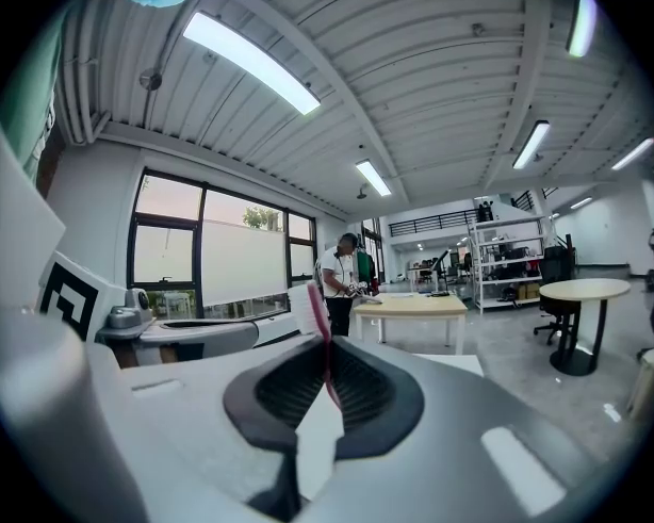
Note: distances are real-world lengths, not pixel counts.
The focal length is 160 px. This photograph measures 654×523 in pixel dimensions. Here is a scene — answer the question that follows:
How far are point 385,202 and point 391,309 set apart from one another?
11.389 feet

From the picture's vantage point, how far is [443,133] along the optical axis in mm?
1542

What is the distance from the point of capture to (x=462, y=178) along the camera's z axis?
2580 millimetres

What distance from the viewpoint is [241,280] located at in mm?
2436

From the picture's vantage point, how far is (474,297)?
289.4 centimetres

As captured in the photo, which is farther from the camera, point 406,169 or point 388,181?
point 388,181

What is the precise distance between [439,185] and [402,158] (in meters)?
1.57

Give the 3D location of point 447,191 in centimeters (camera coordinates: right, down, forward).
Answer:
(290.6, -168.6, 313.8)

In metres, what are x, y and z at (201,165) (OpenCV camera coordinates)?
(-1.746, -1.322, 1.711)

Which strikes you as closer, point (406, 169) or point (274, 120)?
point (274, 120)

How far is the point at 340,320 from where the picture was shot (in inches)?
70.02

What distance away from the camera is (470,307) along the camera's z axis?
2.85 m

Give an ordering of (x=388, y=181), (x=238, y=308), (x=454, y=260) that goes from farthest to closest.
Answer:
(x=454, y=260) > (x=388, y=181) > (x=238, y=308)

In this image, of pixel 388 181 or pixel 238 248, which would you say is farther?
pixel 388 181

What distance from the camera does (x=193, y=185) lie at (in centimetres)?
184.8

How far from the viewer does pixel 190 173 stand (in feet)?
5.51

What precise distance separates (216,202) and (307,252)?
2134 millimetres

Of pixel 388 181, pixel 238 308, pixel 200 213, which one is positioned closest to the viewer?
pixel 200 213

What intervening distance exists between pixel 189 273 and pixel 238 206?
1.33m

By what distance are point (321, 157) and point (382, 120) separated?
1.02 metres

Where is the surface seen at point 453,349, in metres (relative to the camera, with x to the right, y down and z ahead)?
(1.568, 1.115, 1.557)

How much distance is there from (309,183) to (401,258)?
3647 millimetres

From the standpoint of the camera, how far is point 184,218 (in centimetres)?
175.4
